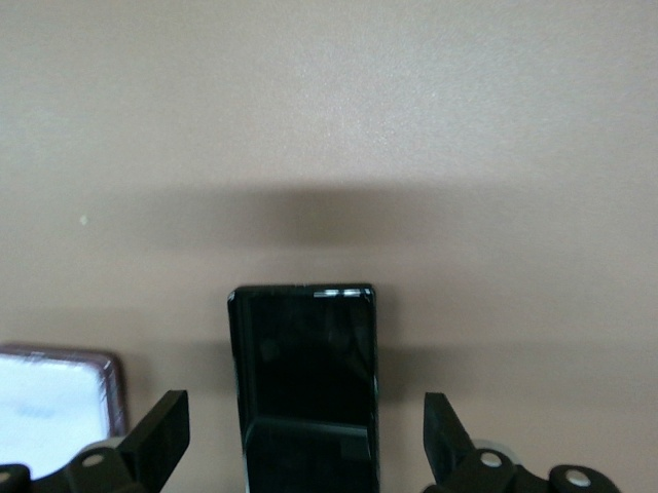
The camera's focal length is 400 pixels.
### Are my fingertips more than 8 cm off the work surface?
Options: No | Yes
No

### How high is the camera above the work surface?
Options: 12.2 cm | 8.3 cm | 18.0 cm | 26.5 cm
18.0 cm

